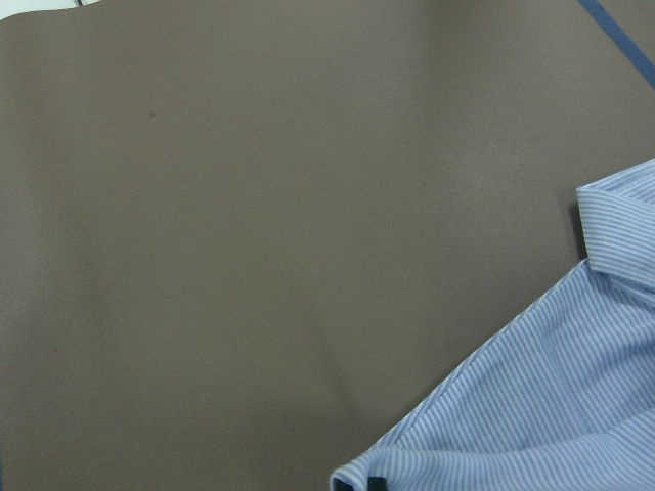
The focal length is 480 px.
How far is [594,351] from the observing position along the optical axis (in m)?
0.214

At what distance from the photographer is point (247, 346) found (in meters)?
0.235

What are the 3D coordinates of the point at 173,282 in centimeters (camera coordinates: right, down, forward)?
(-8.2, 1.8, 25.2)

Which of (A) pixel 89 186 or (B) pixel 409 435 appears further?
(A) pixel 89 186

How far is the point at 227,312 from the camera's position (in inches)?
9.55

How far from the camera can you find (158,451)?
0.724 ft

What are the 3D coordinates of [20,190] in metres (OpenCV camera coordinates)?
(-0.185, -0.035, 0.285)

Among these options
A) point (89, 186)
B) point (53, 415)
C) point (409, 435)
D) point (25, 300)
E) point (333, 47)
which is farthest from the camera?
point (333, 47)

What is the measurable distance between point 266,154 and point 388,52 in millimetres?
101

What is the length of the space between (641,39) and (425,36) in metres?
0.127

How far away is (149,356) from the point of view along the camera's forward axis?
0.781 feet

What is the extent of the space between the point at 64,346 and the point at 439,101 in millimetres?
245

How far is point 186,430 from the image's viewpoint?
223mm

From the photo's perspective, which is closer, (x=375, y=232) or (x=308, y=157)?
(x=375, y=232)

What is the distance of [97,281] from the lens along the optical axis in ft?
0.845

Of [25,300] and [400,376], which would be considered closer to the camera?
[400,376]

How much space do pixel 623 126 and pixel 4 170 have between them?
14.30 inches

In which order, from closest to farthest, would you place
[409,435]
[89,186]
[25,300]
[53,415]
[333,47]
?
[409,435] < [53,415] < [25,300] < [89,186] < [333,47]

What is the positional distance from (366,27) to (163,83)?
13.5 cm

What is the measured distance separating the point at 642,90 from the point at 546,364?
171mm

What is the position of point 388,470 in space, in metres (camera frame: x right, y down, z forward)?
(0.024, 0.087, 0.187)

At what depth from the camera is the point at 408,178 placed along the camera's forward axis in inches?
10.27

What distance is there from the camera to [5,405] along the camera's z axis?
9.33 inches
